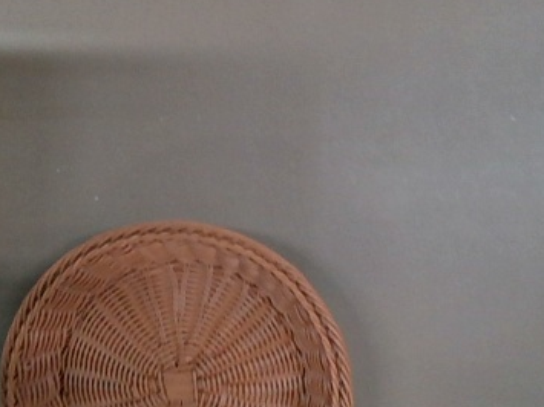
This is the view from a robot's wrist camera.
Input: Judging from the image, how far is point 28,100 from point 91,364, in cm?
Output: around 24 centimetres
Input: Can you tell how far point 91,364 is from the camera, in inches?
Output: around 20 inches
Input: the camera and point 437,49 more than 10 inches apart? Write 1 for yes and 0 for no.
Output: 1
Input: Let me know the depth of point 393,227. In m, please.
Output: around 0.53 metres
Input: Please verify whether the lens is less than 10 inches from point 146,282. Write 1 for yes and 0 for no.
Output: 0
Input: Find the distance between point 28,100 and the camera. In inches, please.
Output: around 21 inches
